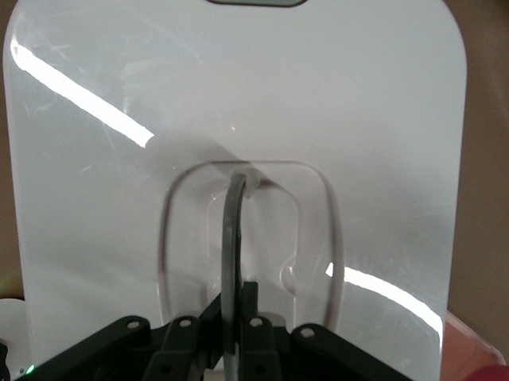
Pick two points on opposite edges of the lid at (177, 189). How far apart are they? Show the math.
Real span ≈ 22.5 cm
Edge pixels: (15, 189), (456, 189)
Span in the image = 456 - 15 = 441 px
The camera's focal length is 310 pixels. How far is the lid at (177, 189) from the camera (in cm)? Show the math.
Distance = focal length × real span / span in the image = 310 × 22.5 / 441 = 15.8 cm
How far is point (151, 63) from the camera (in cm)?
14.7
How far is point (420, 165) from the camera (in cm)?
16.1
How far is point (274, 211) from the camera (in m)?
0.17
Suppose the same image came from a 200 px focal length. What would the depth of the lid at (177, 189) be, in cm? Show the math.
Distance = focal length × real span / span in the image = 200 × 22.5 / 441 = 10.2 cm
